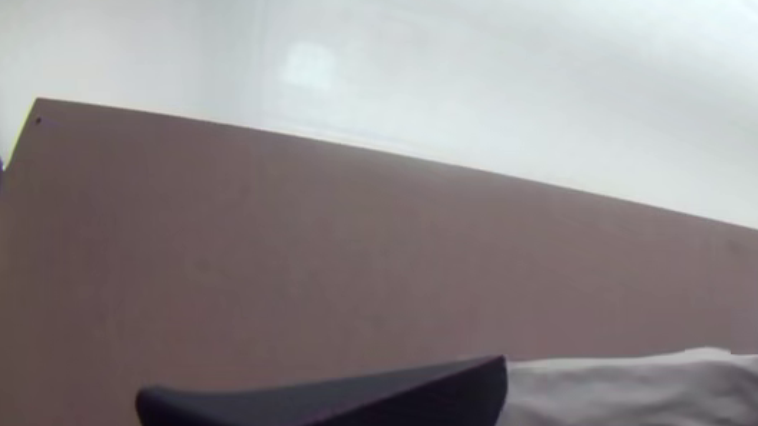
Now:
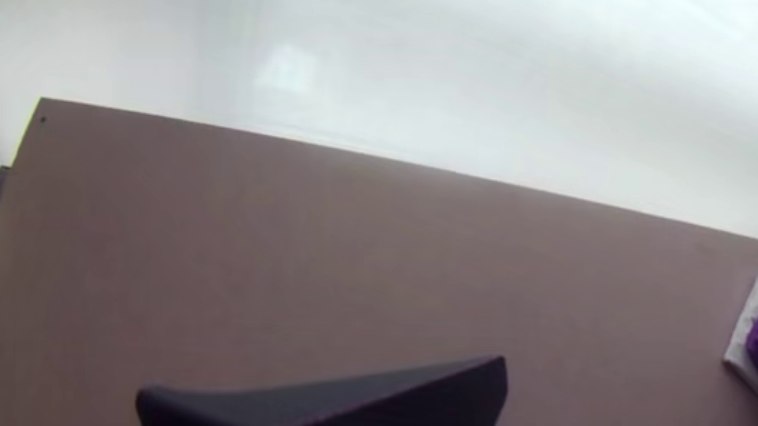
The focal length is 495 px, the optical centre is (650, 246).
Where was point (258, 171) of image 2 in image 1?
[267, 170]
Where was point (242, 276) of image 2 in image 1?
[250, 280]
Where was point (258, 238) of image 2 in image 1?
[267, 241]
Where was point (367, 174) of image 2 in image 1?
[382, 172]
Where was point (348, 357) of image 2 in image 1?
[362, 366]
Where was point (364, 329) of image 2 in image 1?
[379, 336]
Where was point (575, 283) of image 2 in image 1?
[602, 285]
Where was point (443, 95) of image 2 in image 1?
[463, 89]
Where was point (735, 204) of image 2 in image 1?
out of view
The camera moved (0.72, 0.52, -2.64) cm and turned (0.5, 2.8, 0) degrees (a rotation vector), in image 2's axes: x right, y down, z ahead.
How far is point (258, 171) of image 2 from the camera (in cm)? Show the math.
Match in image 1: (267, 170)
Lens distortion: too large to triangulate
Depth: about 35.0 cm
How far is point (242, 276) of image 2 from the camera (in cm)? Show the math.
Match in image 1: (250, 280)
Lens distortion: too large to triangulate
Depth: about 31.0 cm
